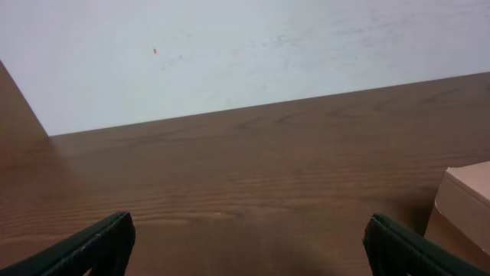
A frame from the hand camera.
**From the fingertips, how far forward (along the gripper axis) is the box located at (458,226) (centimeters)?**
7.4 cm

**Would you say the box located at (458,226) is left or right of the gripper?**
right

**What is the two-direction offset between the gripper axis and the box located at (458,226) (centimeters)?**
right 16.8 cm, then down 7.6 cm

